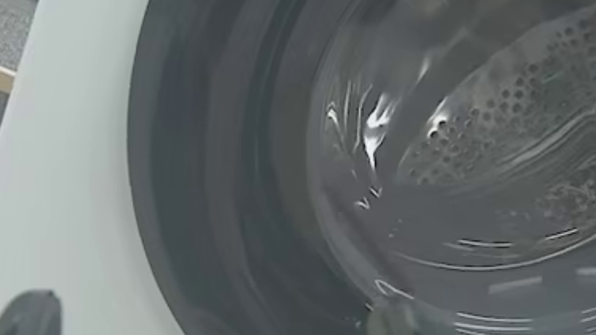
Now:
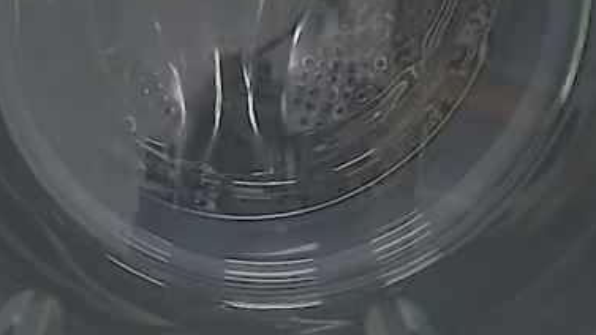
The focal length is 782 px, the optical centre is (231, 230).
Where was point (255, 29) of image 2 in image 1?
[521, 114]
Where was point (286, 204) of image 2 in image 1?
[472, 263]
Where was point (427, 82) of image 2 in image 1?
out of view
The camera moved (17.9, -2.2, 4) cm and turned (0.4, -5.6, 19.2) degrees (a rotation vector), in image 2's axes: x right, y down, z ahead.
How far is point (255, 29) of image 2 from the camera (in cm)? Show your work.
In image 1: (521, 114)
Lens distortion: small
Corrected for the turn = (521, 114) rotated by (-0.4, 5.6, -19.2) degrees = (553, 10)
Shift in x = 553 − 255 = 298 px
Pixels from centre = 553 − 231 = 322 px
Depth = (focal length × move right − pixels from centre × move ahead) / shift = (782 × 17.9 − 322 × 4) / 298 = (13997.8 − 1288) / 298 = 12709.8 / 298 = 42.7 cm
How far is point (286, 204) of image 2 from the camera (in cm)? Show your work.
In image 1: (472, 263)
Lens distortion: small
Corrected for the turn = (472, 263) rotated by (-0.4, 5.6, -19.2) degrees = (555, 173)
Shift in x = 555 − 286 = 269 px
Pixels from centre = 555 − 231 = 324 px
Depth = (focal length × move right − pixels from centre × move ahead) / shift = (782 × 17.9 − 324 × 4) / 269 = (13997.8 − 1296) / 269 = 12701.8 / 269 = 47.2 cm
